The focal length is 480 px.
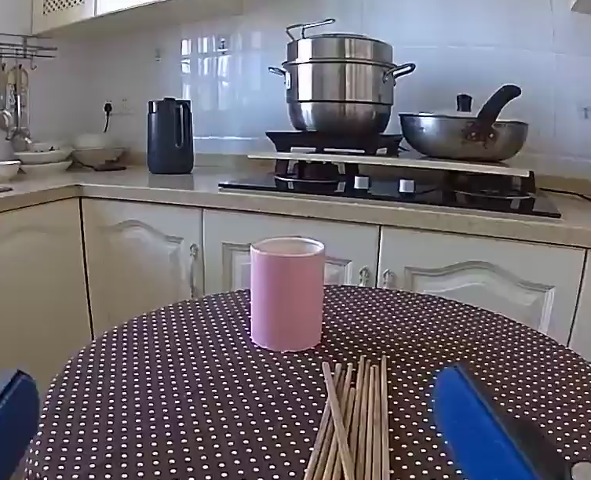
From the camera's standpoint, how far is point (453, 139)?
0.992m

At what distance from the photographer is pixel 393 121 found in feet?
4.663

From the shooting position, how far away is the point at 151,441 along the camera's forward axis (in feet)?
1.142

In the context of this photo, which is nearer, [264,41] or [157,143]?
[157,143]

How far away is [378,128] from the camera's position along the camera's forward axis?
116.5 centimetres

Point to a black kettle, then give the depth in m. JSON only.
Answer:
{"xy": [169, 136], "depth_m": 1.383}

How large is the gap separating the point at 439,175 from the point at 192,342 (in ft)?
2.679

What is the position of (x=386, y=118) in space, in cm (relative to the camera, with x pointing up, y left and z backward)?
(30.0, -23.2, -117.0)

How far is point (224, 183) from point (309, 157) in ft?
0.701

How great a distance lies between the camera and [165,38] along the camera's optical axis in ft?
5.504

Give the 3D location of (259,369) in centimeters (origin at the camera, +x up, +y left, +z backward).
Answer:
(-13.1, 3.5, -47.7)

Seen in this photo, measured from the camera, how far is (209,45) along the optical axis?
1619 mm

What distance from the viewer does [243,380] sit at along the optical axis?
0.457m

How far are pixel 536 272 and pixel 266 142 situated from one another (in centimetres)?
105.1

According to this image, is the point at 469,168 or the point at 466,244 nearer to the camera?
the point at 466,244

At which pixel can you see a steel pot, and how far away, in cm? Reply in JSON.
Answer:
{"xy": [341, 86], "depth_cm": 109.7}

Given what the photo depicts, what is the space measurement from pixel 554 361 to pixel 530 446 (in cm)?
48.7

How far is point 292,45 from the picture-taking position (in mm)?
1136

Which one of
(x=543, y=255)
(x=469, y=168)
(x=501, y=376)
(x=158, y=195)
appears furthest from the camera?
(x=158, y=195)

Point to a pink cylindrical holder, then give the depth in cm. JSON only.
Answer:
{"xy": [286, 292], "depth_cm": 50.8}

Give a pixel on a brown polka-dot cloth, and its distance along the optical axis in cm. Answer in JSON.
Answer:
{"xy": [169, 463], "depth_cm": 32.4}
